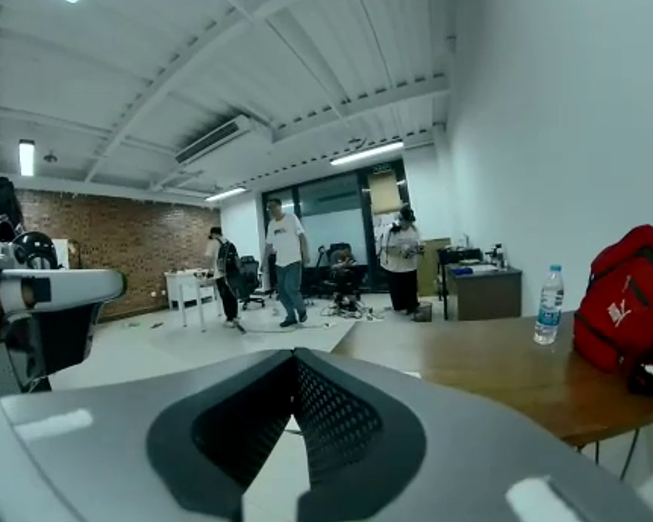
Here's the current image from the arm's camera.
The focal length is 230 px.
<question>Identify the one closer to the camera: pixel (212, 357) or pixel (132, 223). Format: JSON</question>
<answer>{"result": "pixel (212, 357)"}</answer>
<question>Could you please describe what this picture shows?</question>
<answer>It shows a large room with a brick wall and a white ceiling, where a few people stand in the background, while a wooden table with a bottle and a red backpack is at the right and parts of a robot are in the foreground.</answer>
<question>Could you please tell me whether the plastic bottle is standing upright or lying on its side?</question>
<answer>The plastic bottle is standing upright.</answer>
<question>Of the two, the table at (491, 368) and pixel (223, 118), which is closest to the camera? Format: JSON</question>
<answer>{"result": "table at (491, 368)"}</answer>
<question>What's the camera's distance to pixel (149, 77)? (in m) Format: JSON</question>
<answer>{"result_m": 1.45}</answer>
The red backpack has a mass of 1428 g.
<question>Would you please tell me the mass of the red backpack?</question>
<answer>The red backpack has a mass of 1428 g.</answer>
